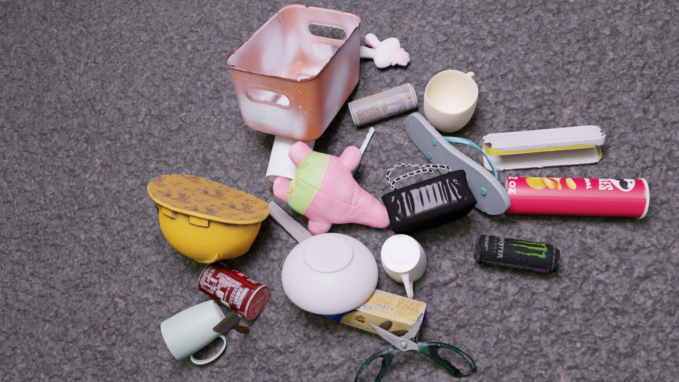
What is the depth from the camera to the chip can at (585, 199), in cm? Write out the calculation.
Edge pixels: (508, 196), (649, 198)
Actual span parallel to the image plane ≈ 24.7 cm
Apparent span = √((649 - 508)² + (198 - 196)²) = 141 px
Focal length ≈ 490 px
Depth = focal length × actual span / apparent span = 490 × 24.7 / 141 = 85.8 cm
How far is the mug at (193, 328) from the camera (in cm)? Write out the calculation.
Edge pixels: (165, 343), (224, 315)
Actual span parallel to the image plane ≈ 12.5 cm
Apparent span = √((224 - 165)² + (343 - 315)²) = 65 px
Depth = focal length × actual span / apparent span = 490 × 12.5 / 65 = 94.2 cm
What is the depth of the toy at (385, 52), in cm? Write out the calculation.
Edge pixels: (360, 49), (410, 58)
Actual span parallel to the image plane ≈ 10.9 cm
Apparent span = √((410 - 360)² + (58 - 49)²) = 51 px
Depth = focal length × actual span / apparent span = 490 × 10.9 / 51 = 104.7 cm
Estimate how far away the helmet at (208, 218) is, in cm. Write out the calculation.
Edge pixels: (146, 188), (260, 228)
Actual span parallel to the image plane ≈ 23.5 cm
Apparent span = √((260 - 146)² + (228 - 188)²) = 121 px
Depth = focal length × actual span / apparent span = 490 × 23.5 / 121 = 95.2 cm
